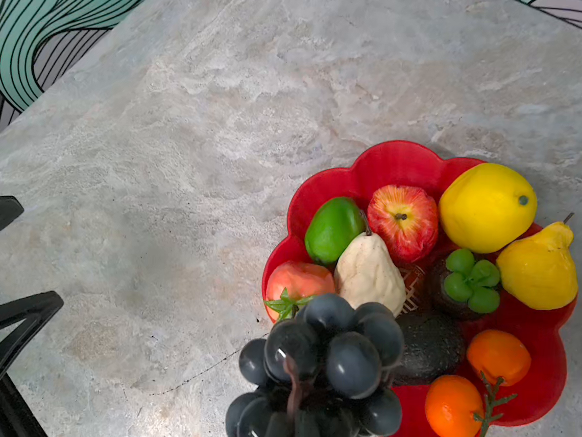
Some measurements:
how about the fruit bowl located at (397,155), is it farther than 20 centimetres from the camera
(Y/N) Y
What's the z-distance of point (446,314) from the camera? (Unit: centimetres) About 28.9 centimetres.
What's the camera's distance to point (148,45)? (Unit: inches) I'd estimate 20.1 inches.
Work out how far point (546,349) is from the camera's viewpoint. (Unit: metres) The camera is 0.266 metres from point (546,349).
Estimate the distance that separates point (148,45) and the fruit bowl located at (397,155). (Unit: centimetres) It comes to 39.7 centimetres.
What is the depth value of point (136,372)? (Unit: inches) It's roughly 13.6 inches from the lens.
